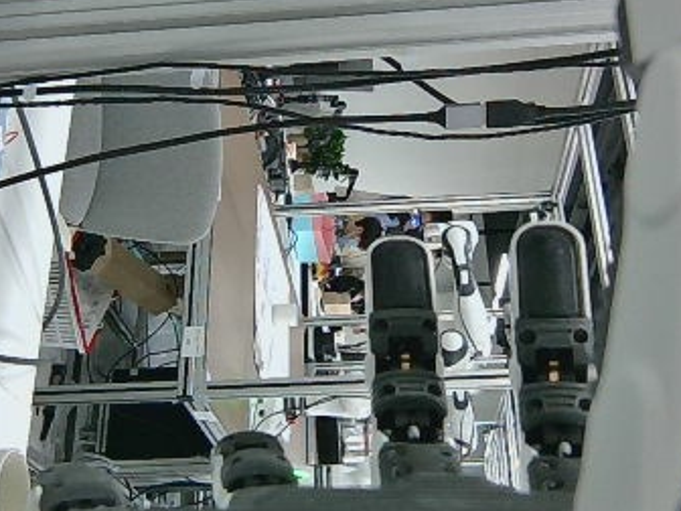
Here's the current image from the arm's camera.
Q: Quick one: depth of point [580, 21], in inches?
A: It's roughly 21.8 inches from the lens.
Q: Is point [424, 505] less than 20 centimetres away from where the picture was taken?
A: Yes.
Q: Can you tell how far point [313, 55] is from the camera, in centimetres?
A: 56.7 centimetres from the camera.
